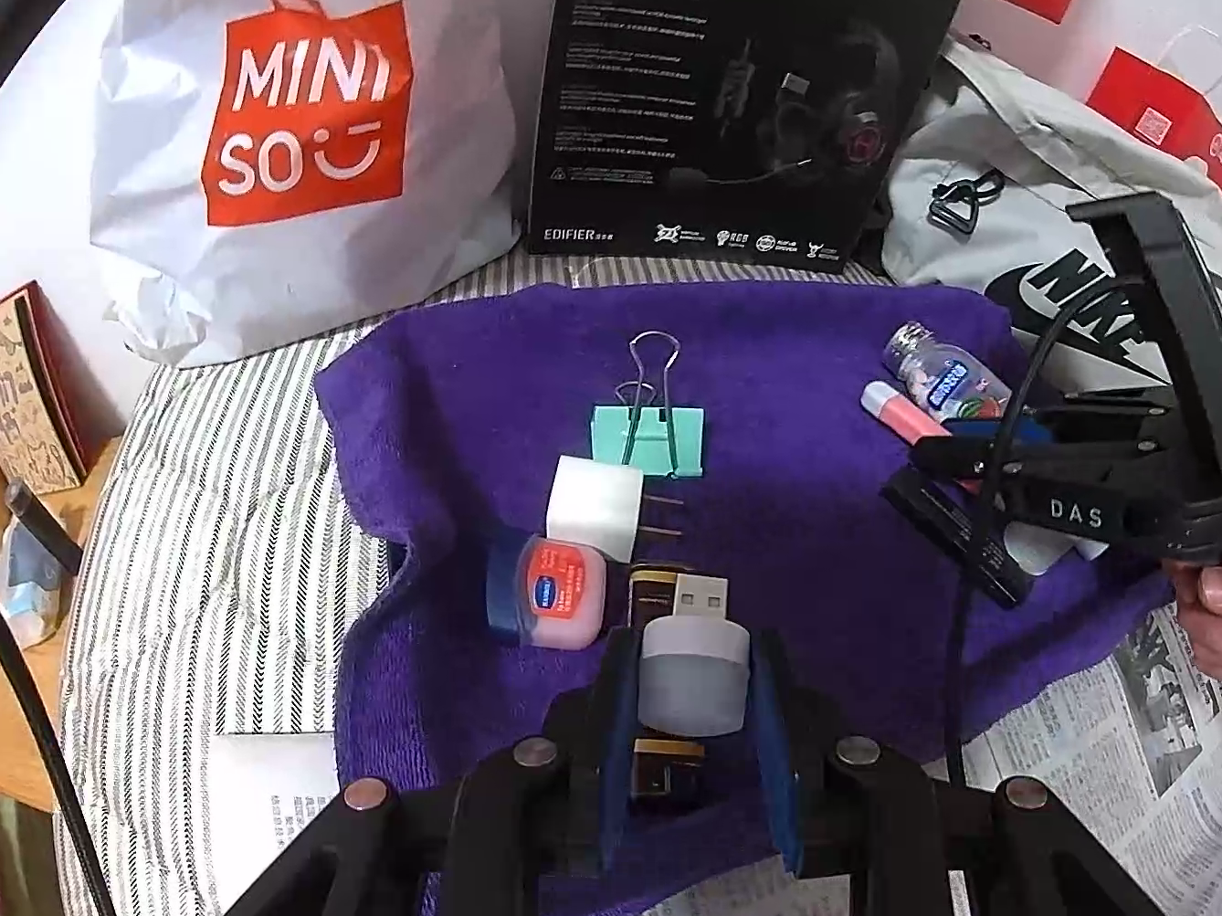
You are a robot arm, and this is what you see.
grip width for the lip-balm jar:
35 mm
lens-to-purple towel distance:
199 mm
